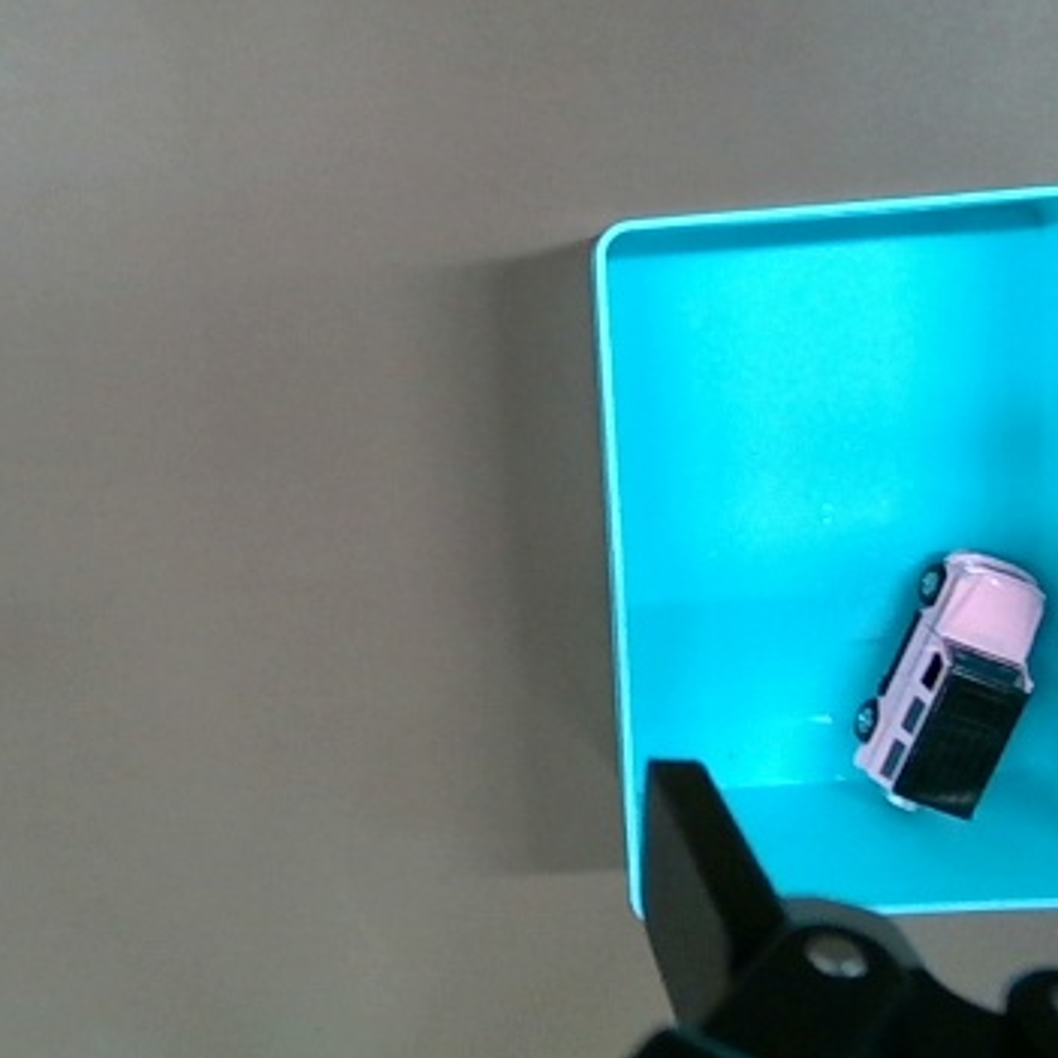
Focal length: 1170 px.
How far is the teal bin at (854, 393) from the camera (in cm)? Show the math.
Actual size ~ 33.1 cm
Edges: (890, 199), (916, 910)
Apparent size = sqrt((916 - 890)**2 + (910 - 199)**2) = 711 px
Distance = focal length * actual size / apparent size = 1170 * 33.1 / 711 = 54.5 cm
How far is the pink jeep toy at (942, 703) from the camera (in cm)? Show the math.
Actual size ~ 13.0 cm
Edges: (895, 804), (1009, 564)
Apparent size = sqrt((1009 - 895)**2 + (804 - 564)**2) = 266 px
Distance = focal length * actual size / apparent size = 1170 * 13.0 / 266 = 57.2 cm
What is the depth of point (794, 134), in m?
0.570
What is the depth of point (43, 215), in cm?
59.2
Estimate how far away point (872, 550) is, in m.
0.600
